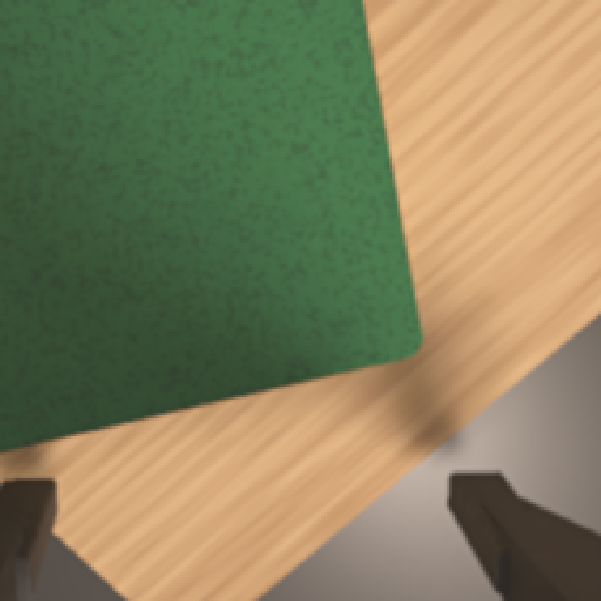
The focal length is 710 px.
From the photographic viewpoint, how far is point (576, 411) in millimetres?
170

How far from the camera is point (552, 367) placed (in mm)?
166

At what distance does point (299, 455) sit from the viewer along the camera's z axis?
162 mm

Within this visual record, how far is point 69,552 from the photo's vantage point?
16.0 cm

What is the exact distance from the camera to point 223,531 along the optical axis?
0.17 metres

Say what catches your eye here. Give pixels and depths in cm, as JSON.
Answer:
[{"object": "sponge", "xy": [37, 207], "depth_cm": 10.6}]

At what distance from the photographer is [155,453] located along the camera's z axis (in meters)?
0.16

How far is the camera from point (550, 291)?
160 millimetres

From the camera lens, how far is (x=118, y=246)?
0.363 feet
